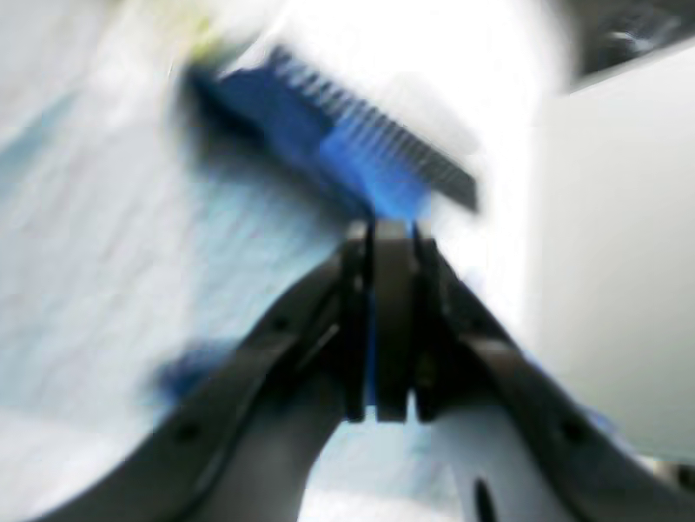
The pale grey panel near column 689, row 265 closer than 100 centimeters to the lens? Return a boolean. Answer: true
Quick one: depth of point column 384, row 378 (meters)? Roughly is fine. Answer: 0.10 meters
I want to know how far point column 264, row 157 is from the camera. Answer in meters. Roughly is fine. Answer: 0.43 meters
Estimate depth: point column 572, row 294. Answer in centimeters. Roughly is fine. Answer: 69 centimeters
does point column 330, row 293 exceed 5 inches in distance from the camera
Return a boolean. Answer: false
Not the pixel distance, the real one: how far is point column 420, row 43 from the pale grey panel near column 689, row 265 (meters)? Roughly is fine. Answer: 0.46 meters
